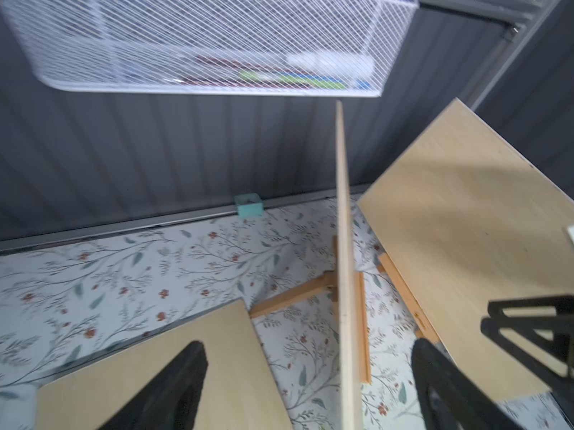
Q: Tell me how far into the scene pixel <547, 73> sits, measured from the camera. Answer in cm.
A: 44 cm from the camera.
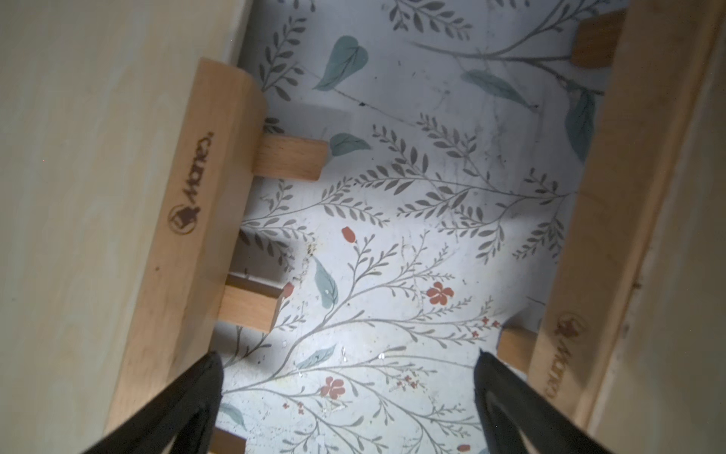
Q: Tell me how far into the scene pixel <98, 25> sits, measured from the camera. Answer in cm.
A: 10 cm from the camera.
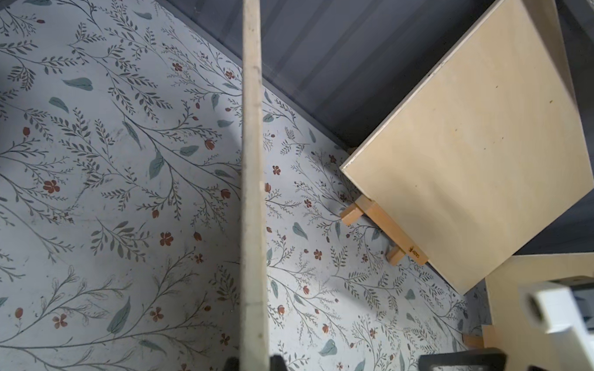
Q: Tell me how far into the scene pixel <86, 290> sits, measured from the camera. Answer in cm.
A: 25 cm from the camera.
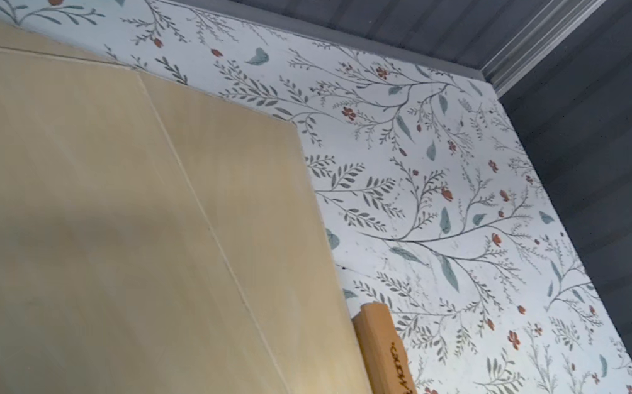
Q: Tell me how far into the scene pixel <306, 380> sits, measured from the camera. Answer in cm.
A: 20 cm from the camera.
